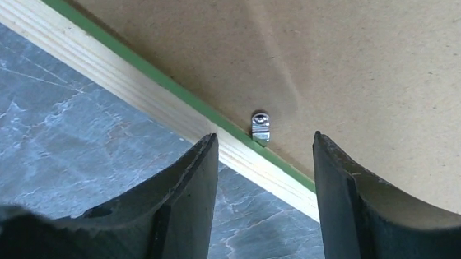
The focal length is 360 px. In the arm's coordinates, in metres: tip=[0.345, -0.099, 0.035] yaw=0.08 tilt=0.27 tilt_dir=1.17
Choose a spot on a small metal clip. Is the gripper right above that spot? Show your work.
Small metal clip: at (261, 117)
Where the gripper would land: (261, 116)
Gap right in the image: about -0.001 m
Gap up in the image: about -0.001 m
Image right, in the arm's axes = (cos(yaw), sin(yaw)) = (cos(0.08), sin(0.08)) = (0.997, 0.080)
Image up, in the arm's axes = (-sin(yaw), cos(yaw)) = (-0.080, 0.997)
Move = gap right * image right + gap up * image up = -0.001 * (0.997, 0.080) + (-0.001) * (-0.080, 0.997) = (-0.001, -0.001) m
New position = tip + move = (0.345, -0.099) + (-0.001, -0.001) = (0.344, -0.100) m
Length of the move = sqrt((-0.001)^2 + (-0.001)^2) = 0.001 m
Lined up (within 0.02 m)? 0.001 < 0.02, so yes
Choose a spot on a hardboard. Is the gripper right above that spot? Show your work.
Hardboard: at (394, 19)
Where the gripper would land: (261, 116)
Gap right in the image: about 0.053 m
Gap up in the image: about 0.045 m
Image right, in the arm's axes = (cos(yaw), sin(yaw)) = (cos(0.08), sin(0.08)) = (0.997, 0.080)
Image up, in the arm's axes = (-sin(yaw), cos(yaw)) = (-0.080, 0.997)
Move = gap right * image right + gap up * image up = 0.053 * (0.997, 0.080) + 0.045 * (-0.080, 0.997) = (0.049, 0.049) m
New position = tip + move = (0.345, -0.099) + (0.049, 0.049) = (0.394, -0.050) m
Length of the move = sqrt(0.049^2 + 0.049^2) = 0.069 m
Lined up (within 0.02 m)? 0.069 >= 0.02, so no
